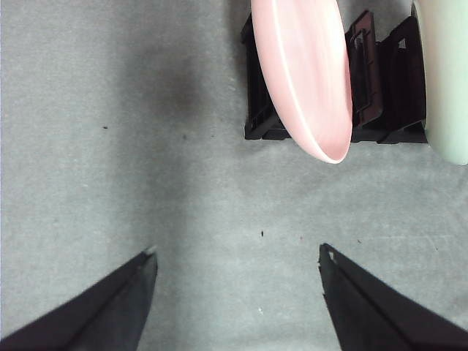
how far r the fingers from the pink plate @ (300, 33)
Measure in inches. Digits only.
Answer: 10.1
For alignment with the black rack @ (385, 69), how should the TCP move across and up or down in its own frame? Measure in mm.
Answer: right by 161, up by 52
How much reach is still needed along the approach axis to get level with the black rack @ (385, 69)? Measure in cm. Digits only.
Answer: 28.2
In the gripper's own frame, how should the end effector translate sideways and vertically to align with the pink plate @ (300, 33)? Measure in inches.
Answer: right by 2.2, up by 3.4
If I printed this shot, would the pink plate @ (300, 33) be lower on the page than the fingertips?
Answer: no
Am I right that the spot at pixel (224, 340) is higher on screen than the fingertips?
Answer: no
